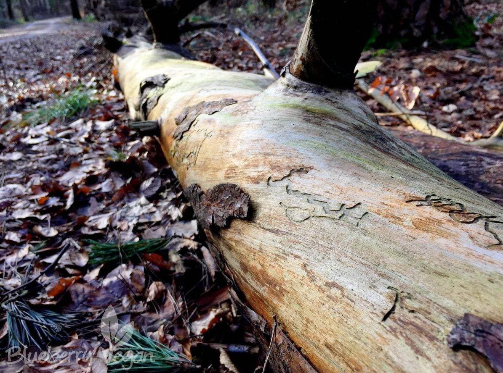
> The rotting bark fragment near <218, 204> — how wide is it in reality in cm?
8.3 centimetres
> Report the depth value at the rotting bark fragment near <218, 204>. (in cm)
55.2 centimetres
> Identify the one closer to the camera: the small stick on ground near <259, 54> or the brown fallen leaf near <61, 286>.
The brown fallen leaf
